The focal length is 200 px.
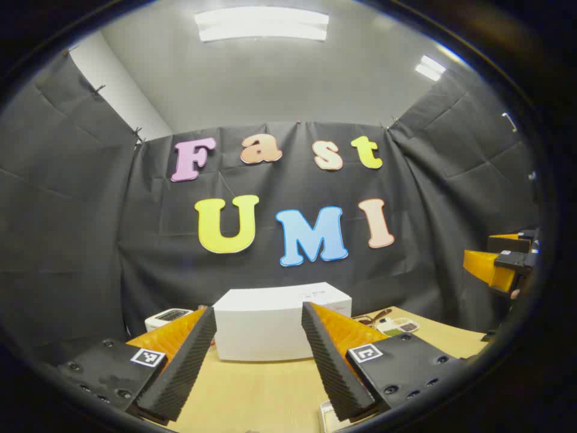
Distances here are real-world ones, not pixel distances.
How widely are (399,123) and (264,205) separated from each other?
1285mm

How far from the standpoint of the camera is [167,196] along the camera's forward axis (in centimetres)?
96.2

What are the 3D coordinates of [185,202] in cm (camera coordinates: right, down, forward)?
(-57.4, -9.4, 96.4)

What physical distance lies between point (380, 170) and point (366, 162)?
0.396 feet

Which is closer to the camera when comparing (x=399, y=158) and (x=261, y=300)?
(x=261, y=300)

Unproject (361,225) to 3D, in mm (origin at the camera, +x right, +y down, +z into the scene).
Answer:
(412, 53, 1023)

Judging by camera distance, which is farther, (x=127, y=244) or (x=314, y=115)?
(x=314, y=115)

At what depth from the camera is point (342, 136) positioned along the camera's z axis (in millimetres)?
1260

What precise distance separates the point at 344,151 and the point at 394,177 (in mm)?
406

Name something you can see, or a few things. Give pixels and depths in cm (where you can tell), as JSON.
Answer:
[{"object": "white microwave", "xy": [267, 328], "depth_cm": 47.7}, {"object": "wooden table", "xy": [255, 391]}, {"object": "toaster", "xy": [167, 316], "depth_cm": 55.6}]

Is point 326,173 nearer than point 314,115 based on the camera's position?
Yes

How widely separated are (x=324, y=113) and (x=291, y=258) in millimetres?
2460

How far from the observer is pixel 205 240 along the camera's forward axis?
897mm

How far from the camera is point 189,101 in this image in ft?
6.12

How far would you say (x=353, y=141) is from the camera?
1.24 m

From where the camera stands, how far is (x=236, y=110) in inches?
87.60

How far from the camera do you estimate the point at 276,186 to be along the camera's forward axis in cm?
105.7

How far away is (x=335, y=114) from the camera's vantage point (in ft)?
7.84
